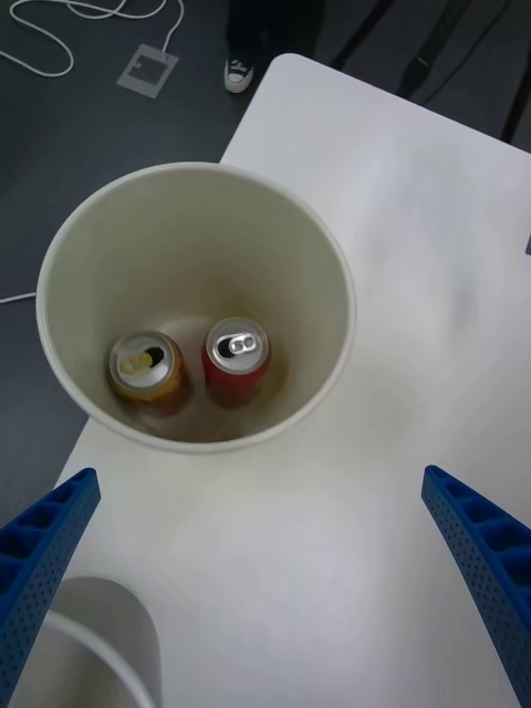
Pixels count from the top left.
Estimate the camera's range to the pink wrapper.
I can't spot any pink wrapper.
What distance is the gold-orange can from the camera at?
I'd say 0.367 metres.
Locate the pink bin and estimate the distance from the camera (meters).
No pink bin in view, so I can't say.
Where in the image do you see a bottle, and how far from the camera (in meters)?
This photo doesn't show any bottle.
